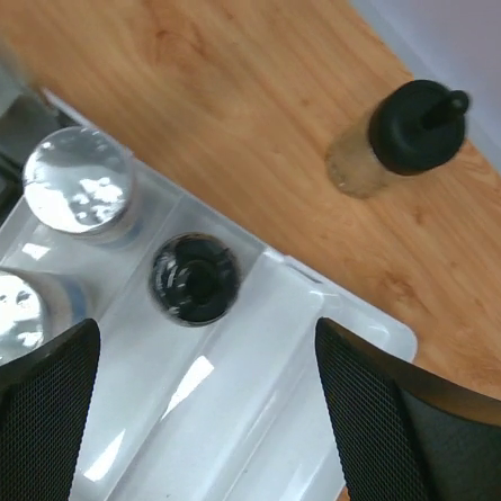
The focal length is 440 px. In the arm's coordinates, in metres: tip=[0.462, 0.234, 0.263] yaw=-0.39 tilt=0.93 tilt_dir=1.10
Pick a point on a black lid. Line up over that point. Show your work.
Black lid: at (417, 126)
Going straight down, the gripper lands at: (187, 313)
Gap right in the image ≈ 0.153 m
Gap up in the image ≈ 0.125 m
Image right, in the arm's axes = (cos(yaw), sin(yaw)) = (cos(-0.39), sin(-0.39)) = (0.925, -0.380)
Image up, in the arm's axes = (-sin(yaw), cos(yaw)) = (0.380, 0.925)
Move = gap right × image right + gap up × image up = 0.153 × (0.925, -0.380) + 0.125 × (0.380, 0.925) = (0.189, 0.057) m
New position = tip + move = (0.462, 0.234) + (0.189, 0.057) = (0.651, 0.291) m
Length of the move = √(0.189² + 0.057²) = 0.197 m
Already lined up (within 0.02 m)? 0.197 ≥ 0.02, so no
